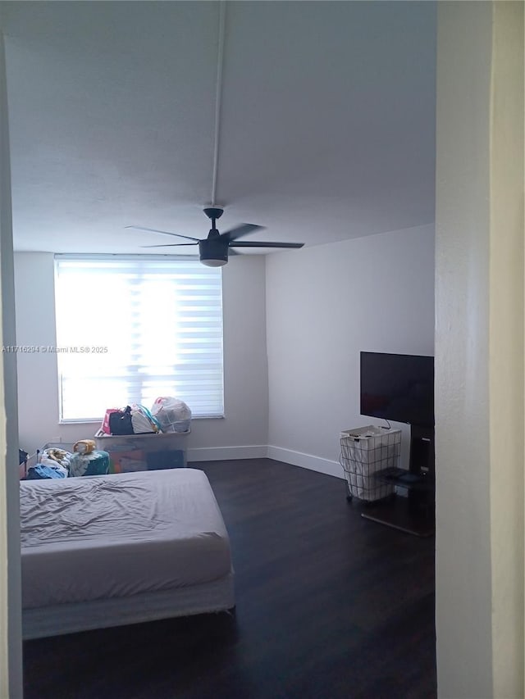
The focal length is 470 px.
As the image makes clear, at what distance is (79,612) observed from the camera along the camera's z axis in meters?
2.60

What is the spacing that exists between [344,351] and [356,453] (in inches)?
48.3

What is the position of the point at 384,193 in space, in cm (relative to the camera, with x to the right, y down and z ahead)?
(82, -105, 317)

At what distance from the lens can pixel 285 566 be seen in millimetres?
3299

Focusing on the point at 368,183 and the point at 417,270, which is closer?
the point at 368,183

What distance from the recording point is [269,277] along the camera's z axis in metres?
5.96

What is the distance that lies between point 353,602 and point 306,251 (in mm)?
3747

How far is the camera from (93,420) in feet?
18.6

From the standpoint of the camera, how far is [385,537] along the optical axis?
3748 millimetres

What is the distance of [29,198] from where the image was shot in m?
3.14

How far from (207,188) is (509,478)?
265 cm

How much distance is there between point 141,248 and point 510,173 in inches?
198

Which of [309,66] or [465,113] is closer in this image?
[465,113]

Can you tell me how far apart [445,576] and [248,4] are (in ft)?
4.69

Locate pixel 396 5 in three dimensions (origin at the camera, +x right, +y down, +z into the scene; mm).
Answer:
(366, -941, 1282)

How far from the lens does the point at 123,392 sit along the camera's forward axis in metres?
5.77

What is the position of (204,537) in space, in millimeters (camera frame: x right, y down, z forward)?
(-335, 1092, 2717)

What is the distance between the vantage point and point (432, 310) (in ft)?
13.9

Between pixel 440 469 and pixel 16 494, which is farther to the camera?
pixel 16 494

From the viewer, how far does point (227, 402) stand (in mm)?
5961

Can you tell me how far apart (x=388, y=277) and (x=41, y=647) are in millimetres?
3963

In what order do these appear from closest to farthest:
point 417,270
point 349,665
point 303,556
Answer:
point 349,665 → point 303,556 → point 417,270

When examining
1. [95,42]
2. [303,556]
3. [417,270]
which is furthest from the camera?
[417,270]
